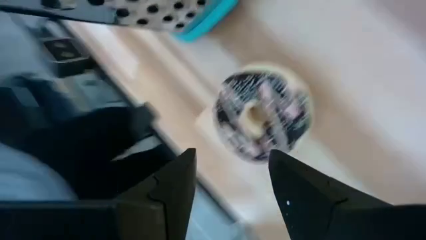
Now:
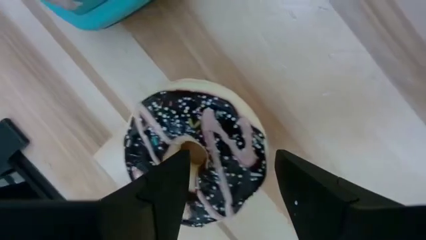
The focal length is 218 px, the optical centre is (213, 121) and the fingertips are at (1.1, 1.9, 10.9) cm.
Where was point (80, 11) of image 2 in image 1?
[185, 32]
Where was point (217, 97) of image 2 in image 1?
[272, 71]
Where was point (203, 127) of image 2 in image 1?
[262, 94]
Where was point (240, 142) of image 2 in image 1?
[287, 101]
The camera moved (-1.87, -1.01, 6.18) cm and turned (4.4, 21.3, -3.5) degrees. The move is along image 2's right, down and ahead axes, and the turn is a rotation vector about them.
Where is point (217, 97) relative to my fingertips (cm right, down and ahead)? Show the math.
Same point in image 1: (272, 71)
Lens distortion: small
Corrected for the turn = (272, 71) rotated by (-4.4, -21.3, 3.5) degrees = (192, 91)
Disparity in x = 192 - 217 = -25 px
Pixels from centre = 192 - 213 = -21 px
Depth = (focal length * move right - pixels from centre * move ahead) / disparity = (218 * (-1.87) - (-21) * 6.18) / (-25) = (-407.66 - (-129.78)) / (-25) = -277.88 / (-25) = 11.1 cm
Right of the camera = (x - centre x) * depth / focal length = (217 - 213) * 11.1 / 218 = 0.2 cm
Down from the camera = (y - centre y) * depth / focal length = (97 - 121) * 11.1 / 218 = -1.2 cm
Offset = (right, down, depth) - fingertips = (0.2, -1.2, 11.1) - (1.1, 1.9, 10.9) = (-0.9, -3.1, 0.2) cm
Between the fingers? no
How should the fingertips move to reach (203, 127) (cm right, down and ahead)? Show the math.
Same point in image 1: (262, 94)
Lens distortion: small
Corrected for the turn = (262, 94) rotated by (-4.4, -21.3, 3.5) degrees = (181, 112)
Disparity in x = 181 - 203 = -22 px
Pixels from centre = 181 - 213 = -32 px
Depth = (focal length * move right - pixels from centre * move ahead) / disparity = (218 * (-1.87) - (-32) * 6.18) / (-22) = (-407.66 - (-197.76)) / (-22) = -209.9 / (-22) = 9.5 cm
Right of the camera = (x - centre x) * depth / focal length = (203 - 213) * 9.5 / 218 = -0.4 cm
Down from the camera = (y - centre y) * depth / focal length = (127 - 121) * 9.5 / 218 = 0.3 cm
Offset = (right, down, depth) - fingertips = (-0.4, 0.3, 9.5) - (1.1, 1.9, 10.9) = (-1.5, -1.6, -1.4) cm
Between the fingers? no
